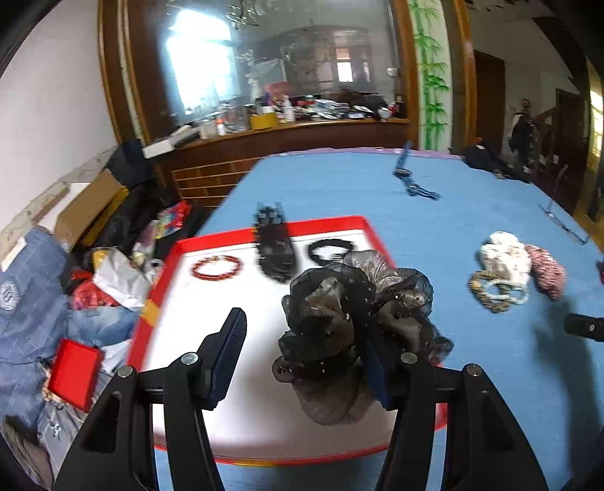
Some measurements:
how far between the red tray @ (166,280) and point (190,85)
In inches, please. Number only.
=> 45.9
Checking: how far is point (350,60) from my camera right now? In inches, please. Number only.
=> 27.0
I need to know which is nearer the camera, point (154,313) or point (280,231).
=> point (154,313)
Estimate how far from the lens the black gauze scrunchie is. In inches, please. Number only.
=> 4.0
